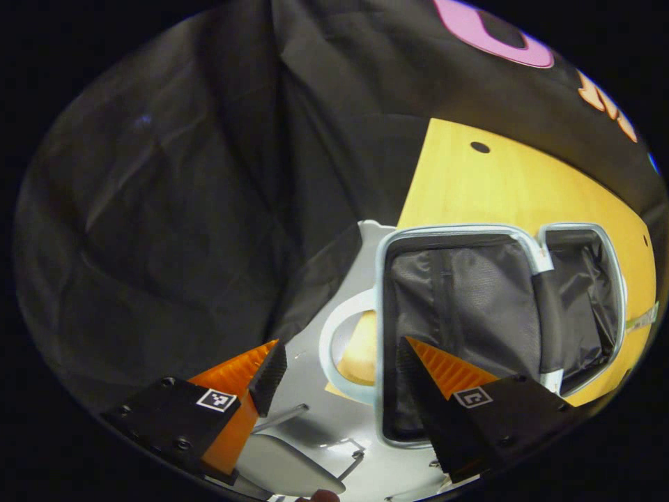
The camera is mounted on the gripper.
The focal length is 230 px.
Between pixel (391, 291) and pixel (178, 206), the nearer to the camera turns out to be pixel (391, 291).
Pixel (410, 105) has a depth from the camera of 19.7 inches.
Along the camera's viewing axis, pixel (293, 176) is 25.7 inches out.
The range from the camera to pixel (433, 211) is 14.0 inches.
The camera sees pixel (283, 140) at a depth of 21.6 inches.
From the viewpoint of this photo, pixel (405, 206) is 14.6 inches away.
